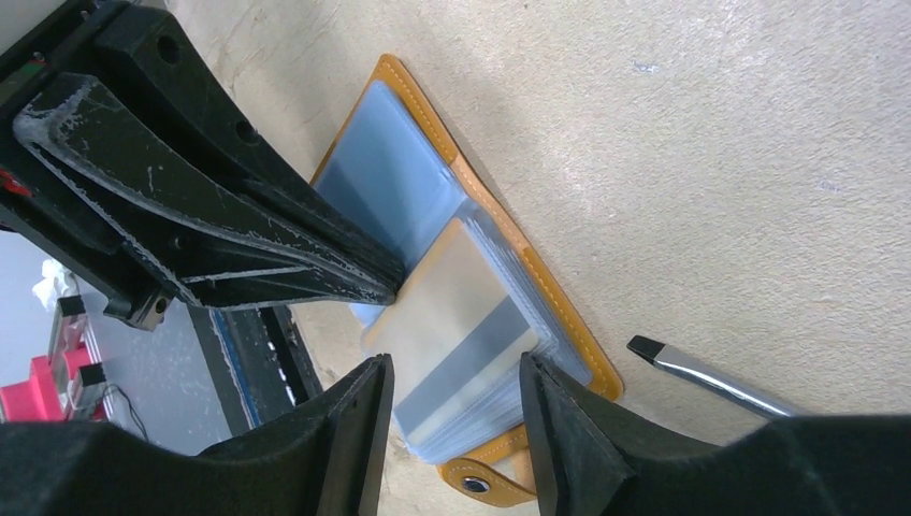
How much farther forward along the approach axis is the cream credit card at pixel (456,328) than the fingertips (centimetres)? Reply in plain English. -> The remaining forward travel before the fingers are even with the cream credit card at pixel (456,328) is 1.9 centimetres.
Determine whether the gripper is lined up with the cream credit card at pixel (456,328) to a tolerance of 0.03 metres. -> Yes.
